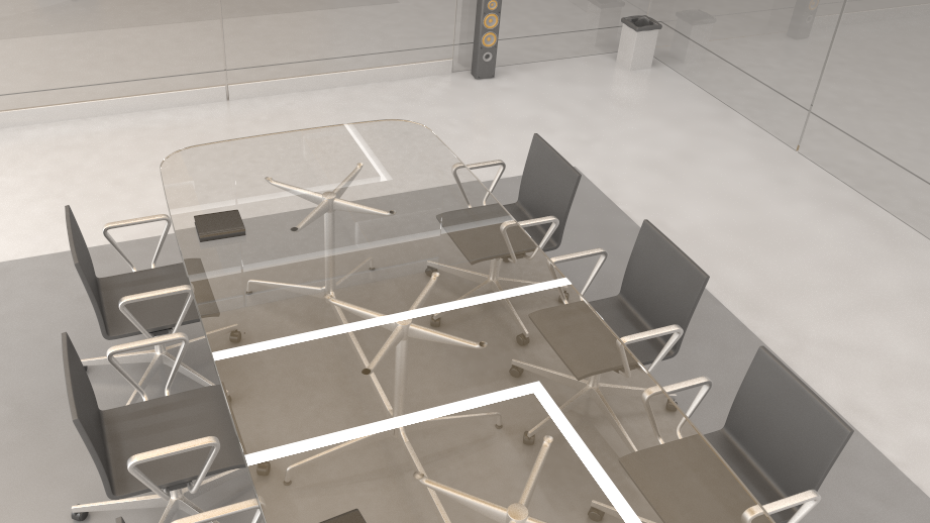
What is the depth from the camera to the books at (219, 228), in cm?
362.1
